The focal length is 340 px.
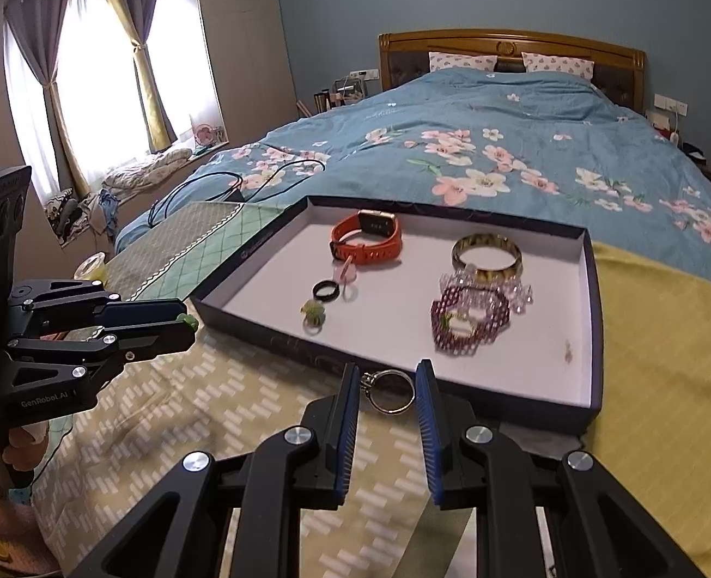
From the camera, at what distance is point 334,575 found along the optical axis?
0.115 m

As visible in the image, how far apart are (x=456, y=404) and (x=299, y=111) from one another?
314.0 cm

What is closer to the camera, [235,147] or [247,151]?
[247,151]

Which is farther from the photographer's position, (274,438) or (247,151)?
(247,151)

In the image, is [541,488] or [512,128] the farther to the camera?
[512,128]

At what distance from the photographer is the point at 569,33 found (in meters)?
1.270

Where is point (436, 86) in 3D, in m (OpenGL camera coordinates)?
(0.412, 1.099, -1.534)

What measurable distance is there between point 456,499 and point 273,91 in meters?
3.017

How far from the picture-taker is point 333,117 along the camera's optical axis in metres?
1.278

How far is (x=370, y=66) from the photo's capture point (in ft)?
7.052

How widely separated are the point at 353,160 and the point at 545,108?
3.778ft

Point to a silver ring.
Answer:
[392, 394]

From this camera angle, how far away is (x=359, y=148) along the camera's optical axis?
0.772m

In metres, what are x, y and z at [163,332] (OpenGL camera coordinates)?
(-0.102, -0.022, -0.156)

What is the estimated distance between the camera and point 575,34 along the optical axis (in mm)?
1240

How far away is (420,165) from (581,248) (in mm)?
396

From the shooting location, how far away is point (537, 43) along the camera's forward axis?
138.2cm

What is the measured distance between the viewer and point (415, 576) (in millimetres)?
109
